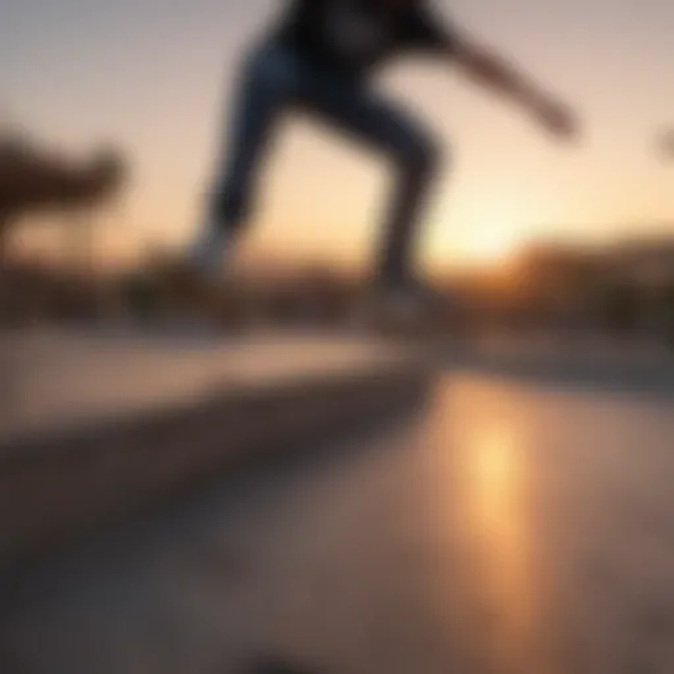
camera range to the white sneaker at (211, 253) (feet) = 12.3
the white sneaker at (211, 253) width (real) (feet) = 0.3
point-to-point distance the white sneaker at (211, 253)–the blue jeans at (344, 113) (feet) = 1.8
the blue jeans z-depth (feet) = 12.3
